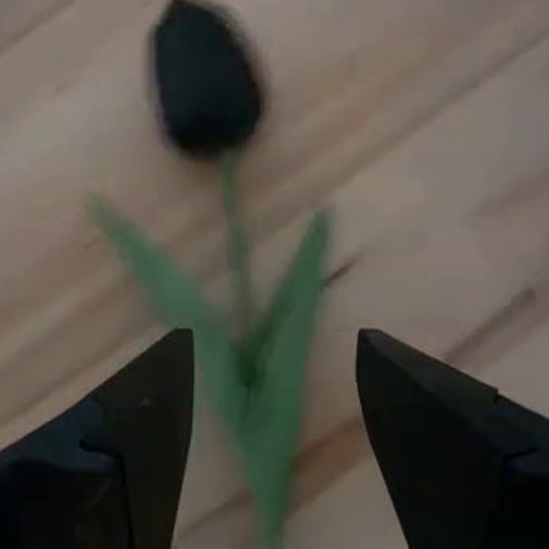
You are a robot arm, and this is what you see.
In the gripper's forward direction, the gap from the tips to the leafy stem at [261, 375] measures 34 millimeters.
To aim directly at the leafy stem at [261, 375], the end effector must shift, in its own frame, down.
